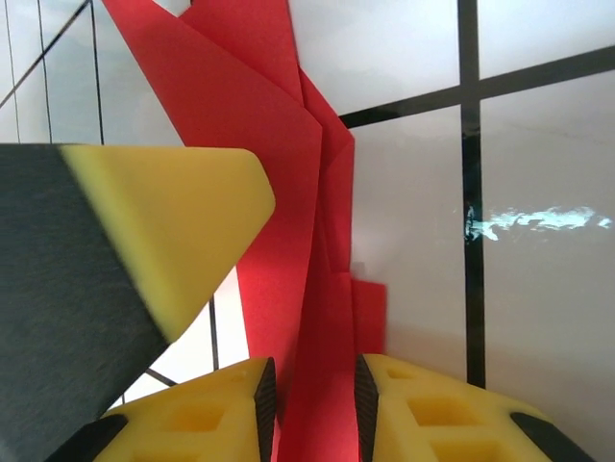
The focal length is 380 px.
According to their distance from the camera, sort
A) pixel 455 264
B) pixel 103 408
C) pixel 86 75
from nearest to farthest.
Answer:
pixel 103 408 → pixel 455 264 → pixel 86 75

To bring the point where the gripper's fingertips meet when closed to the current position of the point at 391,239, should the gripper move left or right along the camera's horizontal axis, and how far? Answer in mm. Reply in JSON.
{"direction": "right", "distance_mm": 18}

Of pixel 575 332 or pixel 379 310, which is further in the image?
pixel 379 310

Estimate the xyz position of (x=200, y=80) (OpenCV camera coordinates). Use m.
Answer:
(-0.035, -0.051, 0.124)

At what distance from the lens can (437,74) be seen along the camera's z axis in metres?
0.08

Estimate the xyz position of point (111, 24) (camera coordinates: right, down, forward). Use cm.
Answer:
(-9.9, -10.6, 19.0)

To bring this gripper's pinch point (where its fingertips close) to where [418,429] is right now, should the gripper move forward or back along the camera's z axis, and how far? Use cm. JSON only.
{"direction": "back", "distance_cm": 3.5}

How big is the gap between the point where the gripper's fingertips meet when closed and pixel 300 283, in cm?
2.6

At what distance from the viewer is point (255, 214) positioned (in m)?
0.08

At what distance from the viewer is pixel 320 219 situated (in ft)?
0.34

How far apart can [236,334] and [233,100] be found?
0.265ft

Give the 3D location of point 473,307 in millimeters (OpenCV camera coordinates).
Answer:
(35, 15, 80)

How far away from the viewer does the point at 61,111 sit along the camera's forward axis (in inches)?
10.04

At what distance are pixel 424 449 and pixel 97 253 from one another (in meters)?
0.06

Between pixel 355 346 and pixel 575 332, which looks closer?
pixel 575 332

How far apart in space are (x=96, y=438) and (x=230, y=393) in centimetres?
2.2

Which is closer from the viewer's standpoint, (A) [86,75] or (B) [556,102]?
(B) [556,102]

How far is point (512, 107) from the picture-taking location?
72 mm

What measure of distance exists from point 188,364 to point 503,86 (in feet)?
0.50

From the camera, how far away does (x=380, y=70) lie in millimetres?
91

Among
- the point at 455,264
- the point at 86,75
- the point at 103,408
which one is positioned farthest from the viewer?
the point at 86,75

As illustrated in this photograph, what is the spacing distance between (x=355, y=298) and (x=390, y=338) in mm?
13

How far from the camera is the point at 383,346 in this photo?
0.10m

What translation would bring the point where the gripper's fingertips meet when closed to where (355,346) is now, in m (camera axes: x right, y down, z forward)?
(0.011, -0.005, 0.007)

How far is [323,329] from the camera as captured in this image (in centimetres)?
10.5

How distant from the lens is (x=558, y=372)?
7.1 centimetres

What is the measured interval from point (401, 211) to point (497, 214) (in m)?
0.02
